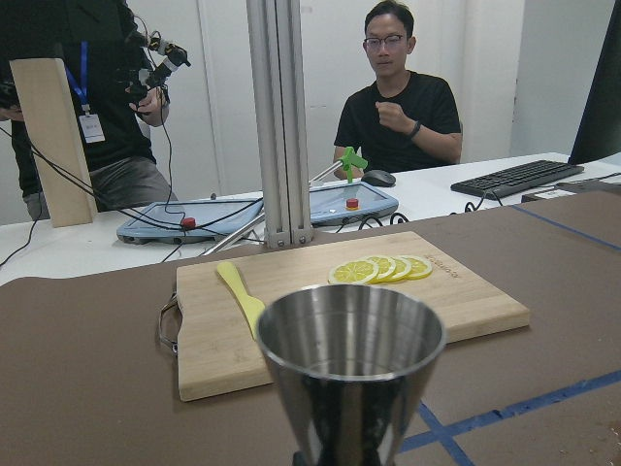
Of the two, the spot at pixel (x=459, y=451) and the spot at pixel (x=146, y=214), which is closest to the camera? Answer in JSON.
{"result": "spot at pixel (x=459, y=451)"}
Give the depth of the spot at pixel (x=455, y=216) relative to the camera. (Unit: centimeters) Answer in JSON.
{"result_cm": 74.5}
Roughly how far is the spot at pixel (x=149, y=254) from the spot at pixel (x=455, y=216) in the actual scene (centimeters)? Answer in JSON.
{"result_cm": 60.2}
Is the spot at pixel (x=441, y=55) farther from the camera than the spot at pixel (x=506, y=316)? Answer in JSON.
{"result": true}
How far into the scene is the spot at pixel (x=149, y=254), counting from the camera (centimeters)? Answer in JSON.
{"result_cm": 92.8}
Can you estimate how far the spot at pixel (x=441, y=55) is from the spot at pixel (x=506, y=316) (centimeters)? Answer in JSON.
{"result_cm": 235.4}
